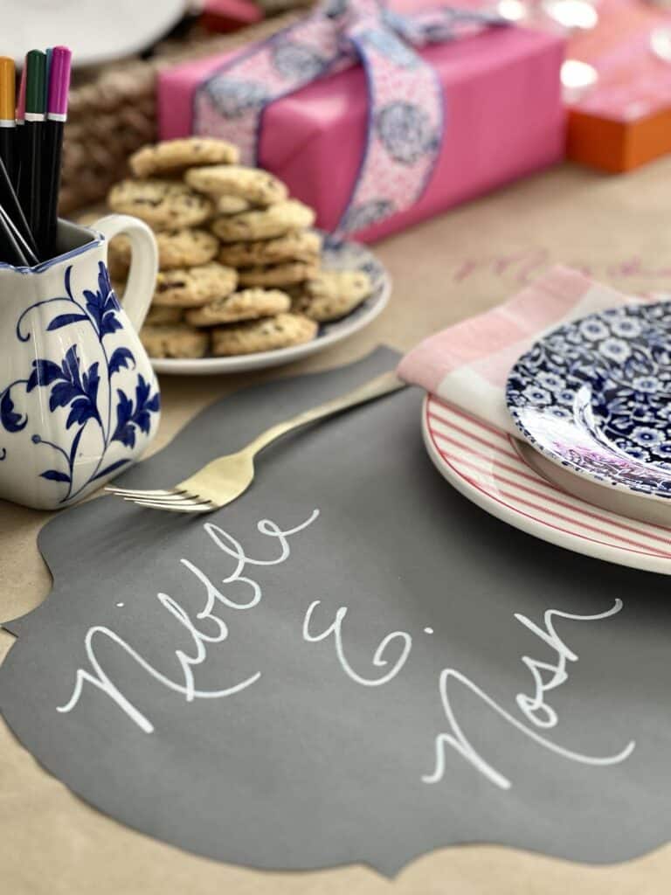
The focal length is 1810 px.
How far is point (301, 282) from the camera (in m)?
0.97
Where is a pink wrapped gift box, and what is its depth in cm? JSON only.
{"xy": [473, 141], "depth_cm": 114.2}
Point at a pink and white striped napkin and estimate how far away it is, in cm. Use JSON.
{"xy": [500, 342], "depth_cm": 91.1}
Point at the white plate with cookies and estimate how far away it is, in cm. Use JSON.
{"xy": [237, 263], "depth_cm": 95.0}
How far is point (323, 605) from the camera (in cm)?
78.2
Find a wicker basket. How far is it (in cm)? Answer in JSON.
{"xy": [129, 110], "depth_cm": 110.8}
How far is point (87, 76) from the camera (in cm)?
112.1
